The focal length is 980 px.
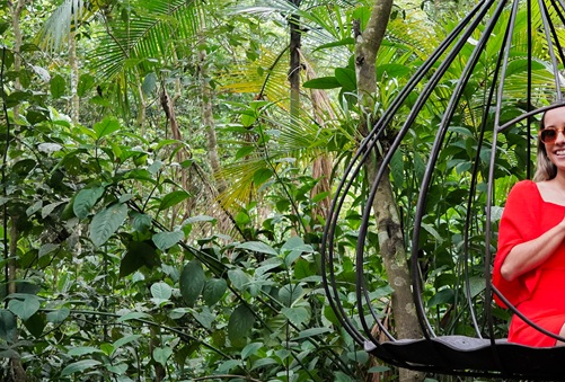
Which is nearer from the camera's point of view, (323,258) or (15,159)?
(323,258)

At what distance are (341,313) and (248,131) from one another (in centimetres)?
172

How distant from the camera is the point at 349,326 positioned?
2.37m

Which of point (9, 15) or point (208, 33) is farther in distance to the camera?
point (208, 33)

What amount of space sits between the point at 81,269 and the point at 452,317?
2.59 meters

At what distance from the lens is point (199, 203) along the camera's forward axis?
26.8ft

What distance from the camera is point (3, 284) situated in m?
3.64

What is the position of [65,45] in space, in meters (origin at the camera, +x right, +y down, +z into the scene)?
(-1.77, -1.20, 8.43)

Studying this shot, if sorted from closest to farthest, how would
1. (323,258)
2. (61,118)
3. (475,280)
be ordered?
(323,258)
(475,280)
(61,118)

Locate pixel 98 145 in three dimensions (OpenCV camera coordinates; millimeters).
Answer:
(-655, -160, 3634)

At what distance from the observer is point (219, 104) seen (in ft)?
30.8

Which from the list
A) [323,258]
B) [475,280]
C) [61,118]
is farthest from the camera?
[61,118]

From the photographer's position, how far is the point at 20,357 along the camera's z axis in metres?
3.56

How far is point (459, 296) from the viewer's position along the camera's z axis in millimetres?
3291

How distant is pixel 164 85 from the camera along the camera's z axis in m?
6.56

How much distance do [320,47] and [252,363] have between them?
3.92ft

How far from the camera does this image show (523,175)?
138 inches

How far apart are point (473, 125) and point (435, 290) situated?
62 centimetres

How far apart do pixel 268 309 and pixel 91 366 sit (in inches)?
27.3

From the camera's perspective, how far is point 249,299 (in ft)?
12.6

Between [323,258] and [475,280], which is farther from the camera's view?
[475,280]

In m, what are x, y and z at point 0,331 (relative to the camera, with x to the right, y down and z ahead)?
(-0.95, 0.48, 3.43)

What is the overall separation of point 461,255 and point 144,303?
1344 millimetres
